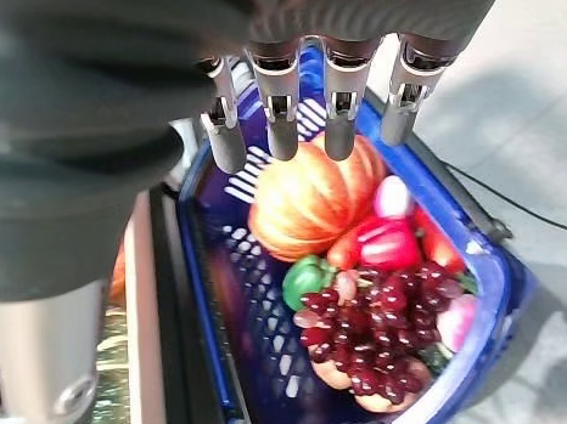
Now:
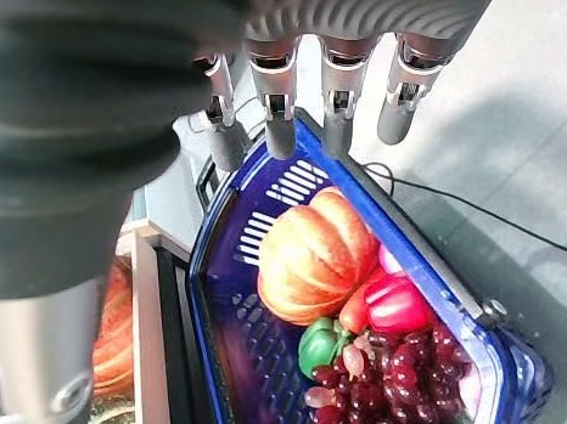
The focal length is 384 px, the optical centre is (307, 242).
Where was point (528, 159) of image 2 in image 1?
[518, 133]
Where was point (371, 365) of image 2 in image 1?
[361, 293]
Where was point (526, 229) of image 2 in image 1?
[507, 197]
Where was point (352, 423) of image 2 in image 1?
[336, 344]
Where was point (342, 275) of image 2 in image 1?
[338, 213]
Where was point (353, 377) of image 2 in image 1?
[344, 301]
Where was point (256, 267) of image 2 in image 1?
[246, 203]
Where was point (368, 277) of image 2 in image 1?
[362, 218]
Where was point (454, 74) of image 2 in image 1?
hidden
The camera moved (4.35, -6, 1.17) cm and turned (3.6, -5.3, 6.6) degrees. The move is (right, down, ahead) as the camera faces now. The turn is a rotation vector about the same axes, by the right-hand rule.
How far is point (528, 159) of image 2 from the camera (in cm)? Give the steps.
Match in image 1: (518, 133)
Lens distortion: small
Without the rotation = (518, 133) rotated by (-3.6, 5.3, -6.6) degrees = (549, 127)
Parallax in y = 127 - 159 = -32 px
Pixels from centre = 127 - 242 = -115 px
Depth = (focal length * move down - pixels from centre * move ahead) / parallax = (384 * (-6) - (-115) * 1.17) / (-32) = (-2304 - (-134.55)) / (-32) = -2169.45 / (-32) = 67.8 cm
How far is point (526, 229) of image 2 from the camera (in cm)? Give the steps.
Match in image 1: (507, 197)
Lens distortion: small
Without the rotation = (507, 197) rotated by (-3.6, 5.3, -6.6) degrees = (547, 194)
Parallax in y = 194 - 229 = -35 px
Pixels from centre = 194 - 242 = -48 px
Depth = (focal length * move down - pixels from centre * move ahead) / parallax = (384 * (-6) - (-48) * 1.17) / (-35) = (-2304 - (-56.16)) / (-35) = -2247.84 / (-35) = 64.2 cm
